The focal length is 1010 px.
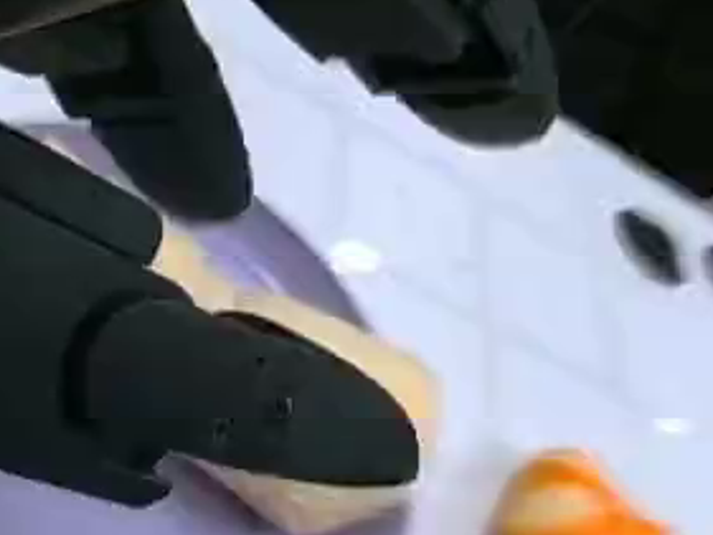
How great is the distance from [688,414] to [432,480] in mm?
195

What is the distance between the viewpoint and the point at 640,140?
990 millimetres

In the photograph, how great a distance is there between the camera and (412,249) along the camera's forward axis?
1.526ft

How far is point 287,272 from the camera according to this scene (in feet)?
1.23

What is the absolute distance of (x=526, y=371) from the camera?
0.46 metres

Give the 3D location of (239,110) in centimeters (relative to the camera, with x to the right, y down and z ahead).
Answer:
(-5.3, -7.2, 45.2)

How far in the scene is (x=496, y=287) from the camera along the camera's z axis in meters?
0.49

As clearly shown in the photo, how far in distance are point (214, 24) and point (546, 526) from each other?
10.83 inches

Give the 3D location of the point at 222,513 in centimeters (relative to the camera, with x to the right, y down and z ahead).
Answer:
(-4.2, 7.6, 31.9)

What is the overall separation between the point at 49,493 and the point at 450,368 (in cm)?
19.3

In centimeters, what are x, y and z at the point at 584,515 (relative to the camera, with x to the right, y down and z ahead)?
(8.4, 9.1, 37.4)

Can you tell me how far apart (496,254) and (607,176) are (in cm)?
16.4

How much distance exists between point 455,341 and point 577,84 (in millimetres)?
577

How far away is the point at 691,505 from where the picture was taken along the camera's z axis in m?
0.47

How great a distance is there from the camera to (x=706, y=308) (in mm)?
603

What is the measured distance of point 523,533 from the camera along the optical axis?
37.4cm

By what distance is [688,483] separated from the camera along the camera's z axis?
485mm
